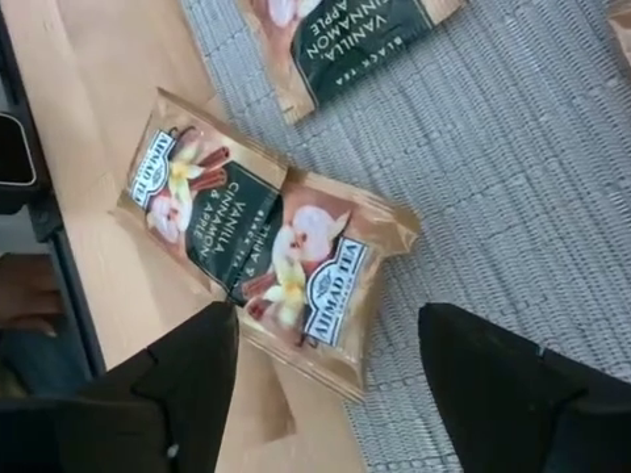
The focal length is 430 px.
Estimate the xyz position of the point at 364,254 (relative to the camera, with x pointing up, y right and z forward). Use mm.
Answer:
(-6, 16, 140)

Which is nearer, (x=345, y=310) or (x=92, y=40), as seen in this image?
(x=345, y=310)

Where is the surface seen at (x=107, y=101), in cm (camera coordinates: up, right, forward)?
(6.7, -10.3, 20.3)

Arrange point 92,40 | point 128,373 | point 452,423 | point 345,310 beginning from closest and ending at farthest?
1. point 128,373
2. point 452,423
3. point 345,310
4. point 92,40

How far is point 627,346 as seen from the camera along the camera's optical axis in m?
0.114

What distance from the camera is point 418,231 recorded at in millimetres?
134

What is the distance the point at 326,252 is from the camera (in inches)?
5.77

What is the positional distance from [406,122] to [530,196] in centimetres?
4.3

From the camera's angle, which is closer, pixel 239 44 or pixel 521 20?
pixel 521 20

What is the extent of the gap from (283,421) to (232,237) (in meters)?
0.073

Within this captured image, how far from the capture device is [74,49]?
214 mm

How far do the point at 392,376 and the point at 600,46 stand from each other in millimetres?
111

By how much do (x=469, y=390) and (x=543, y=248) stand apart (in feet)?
0.191

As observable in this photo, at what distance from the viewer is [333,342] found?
0.147 metres

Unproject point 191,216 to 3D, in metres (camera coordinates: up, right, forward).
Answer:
(0.008, -0.052, 0.173)

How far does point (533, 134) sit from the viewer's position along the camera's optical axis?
123 mm

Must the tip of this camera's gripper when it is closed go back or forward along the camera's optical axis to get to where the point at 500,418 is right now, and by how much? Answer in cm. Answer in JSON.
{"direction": "back", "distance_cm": 3.6}

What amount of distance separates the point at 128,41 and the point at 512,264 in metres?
0.190

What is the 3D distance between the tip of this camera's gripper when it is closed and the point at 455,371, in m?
0.034

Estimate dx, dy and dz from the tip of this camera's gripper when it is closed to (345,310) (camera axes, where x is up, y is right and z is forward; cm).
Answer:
(-0.7, 0.6, 3.7)

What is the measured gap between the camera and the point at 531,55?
0.122m

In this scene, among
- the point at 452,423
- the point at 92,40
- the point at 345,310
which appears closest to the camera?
the point at 452,423

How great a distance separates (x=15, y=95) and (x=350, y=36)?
0.204 meters

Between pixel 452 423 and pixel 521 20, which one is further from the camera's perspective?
pixel 521 20

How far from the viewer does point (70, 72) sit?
0.215m

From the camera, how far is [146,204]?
18.7 cm

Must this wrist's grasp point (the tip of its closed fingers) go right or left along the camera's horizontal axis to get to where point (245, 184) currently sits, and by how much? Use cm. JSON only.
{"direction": "left", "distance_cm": 3.0}
